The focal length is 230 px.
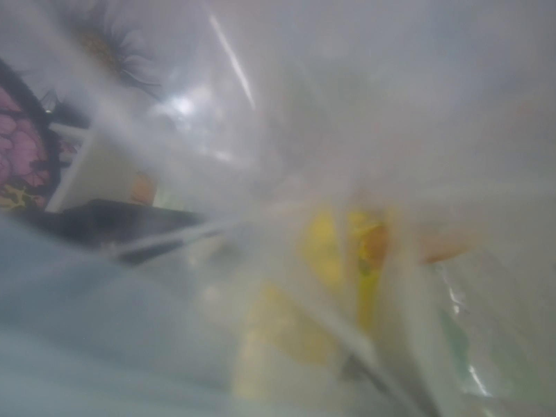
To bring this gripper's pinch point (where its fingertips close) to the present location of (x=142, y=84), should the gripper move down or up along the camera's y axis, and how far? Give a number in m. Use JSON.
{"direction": "up", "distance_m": 0.260}

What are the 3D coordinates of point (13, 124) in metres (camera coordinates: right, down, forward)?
(-0.396, -0.117, 0.371)

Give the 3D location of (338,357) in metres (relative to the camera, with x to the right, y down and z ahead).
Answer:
(0.048, 0.110, 0.178)

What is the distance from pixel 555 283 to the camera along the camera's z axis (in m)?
0.110

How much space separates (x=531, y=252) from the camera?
0.382 feet

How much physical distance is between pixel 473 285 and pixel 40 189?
60.2 cm

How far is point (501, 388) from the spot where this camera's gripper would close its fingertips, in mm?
126

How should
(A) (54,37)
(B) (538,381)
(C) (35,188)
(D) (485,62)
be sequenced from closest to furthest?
(B) (538,381)
(D) (485,62)
(A) (54,37)
(C) (35,188)

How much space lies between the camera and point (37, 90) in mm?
370

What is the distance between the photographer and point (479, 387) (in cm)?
12.5

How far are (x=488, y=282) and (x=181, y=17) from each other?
0.538 m

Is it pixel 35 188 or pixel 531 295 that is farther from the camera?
pixel 35 188

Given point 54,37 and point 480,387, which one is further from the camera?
point 54,37

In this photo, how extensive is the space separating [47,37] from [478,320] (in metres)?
0.573

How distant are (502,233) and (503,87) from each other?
3.08 inches

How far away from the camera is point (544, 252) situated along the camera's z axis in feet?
0.372

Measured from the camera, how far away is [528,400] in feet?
0.365

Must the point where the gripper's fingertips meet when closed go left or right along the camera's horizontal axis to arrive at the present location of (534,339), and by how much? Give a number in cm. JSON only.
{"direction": "right", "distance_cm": 12.8}

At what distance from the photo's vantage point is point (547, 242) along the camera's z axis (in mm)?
113

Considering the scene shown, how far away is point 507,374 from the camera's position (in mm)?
118

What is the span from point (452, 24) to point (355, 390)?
0.206m

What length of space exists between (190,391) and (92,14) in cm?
48.8

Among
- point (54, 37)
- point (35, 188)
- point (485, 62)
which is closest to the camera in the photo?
point (485, 62)

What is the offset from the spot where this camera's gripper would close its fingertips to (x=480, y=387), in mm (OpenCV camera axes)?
(111, 41, 31)

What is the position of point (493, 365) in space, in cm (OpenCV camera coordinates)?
(12.0, 8.1, 12.1)

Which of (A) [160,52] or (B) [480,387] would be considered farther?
(A) [160,52]

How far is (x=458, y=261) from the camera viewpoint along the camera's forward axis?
0.451 feet
